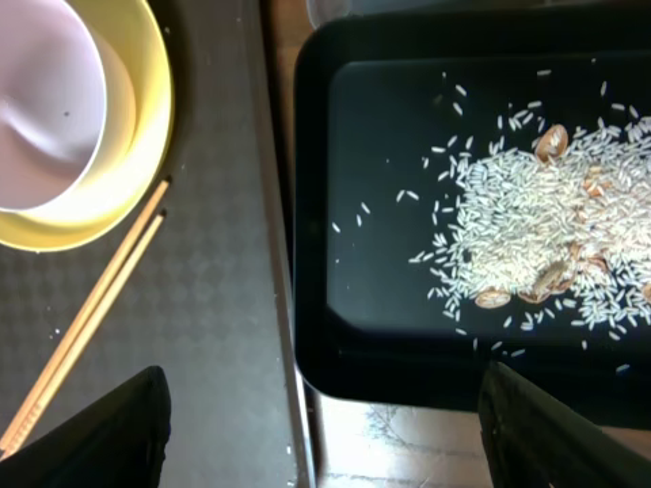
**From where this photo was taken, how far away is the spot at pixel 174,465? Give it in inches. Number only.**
11.7

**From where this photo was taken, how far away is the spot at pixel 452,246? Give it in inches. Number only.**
9.6

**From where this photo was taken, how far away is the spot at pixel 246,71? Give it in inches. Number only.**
9.8

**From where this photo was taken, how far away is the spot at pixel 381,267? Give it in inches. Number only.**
9.9

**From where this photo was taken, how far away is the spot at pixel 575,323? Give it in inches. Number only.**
9.4

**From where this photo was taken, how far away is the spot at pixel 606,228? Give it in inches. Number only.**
9.0

